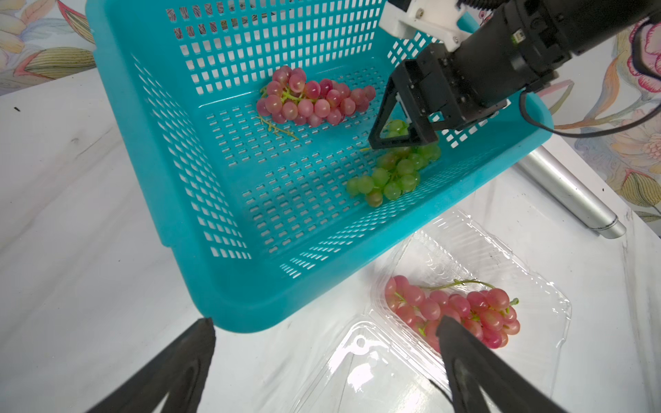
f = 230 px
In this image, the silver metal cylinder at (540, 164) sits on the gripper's right.
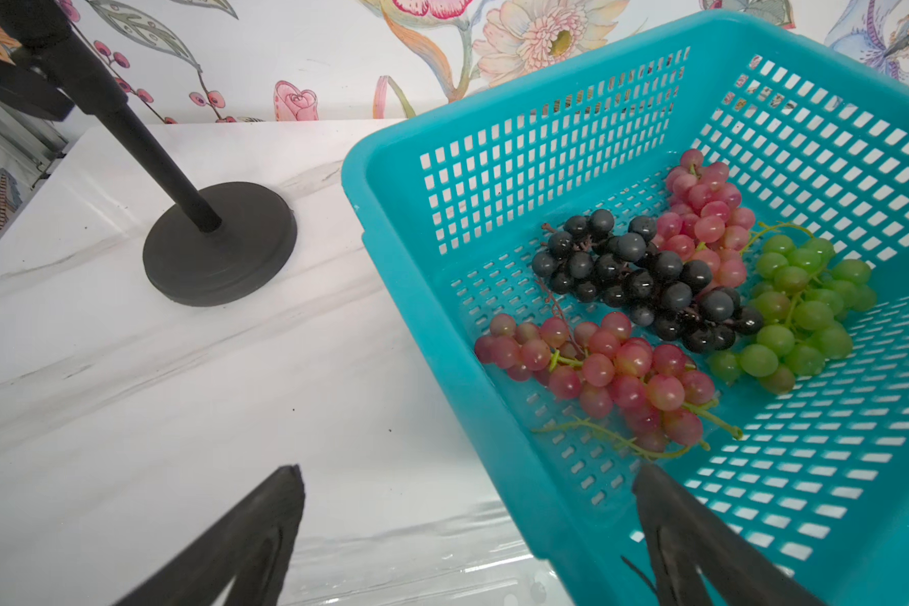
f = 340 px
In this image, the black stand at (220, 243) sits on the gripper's left.
